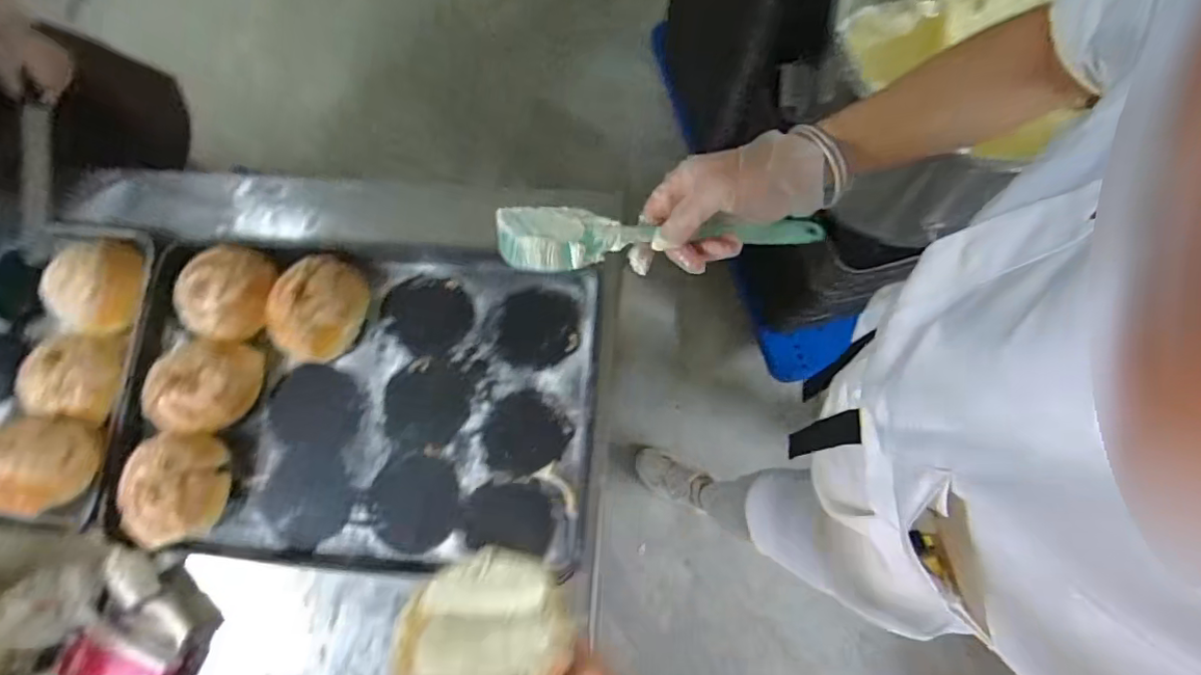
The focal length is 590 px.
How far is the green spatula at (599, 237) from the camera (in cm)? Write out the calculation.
Endpoints: (497, 239), (823, 239)
Actual size ~ 25.4 cm
Size in the image = 823 - 497 = 326 px
Depth = focal length * actual size / size in the image = 590 * 25.4 / 326 = 46.0 cm
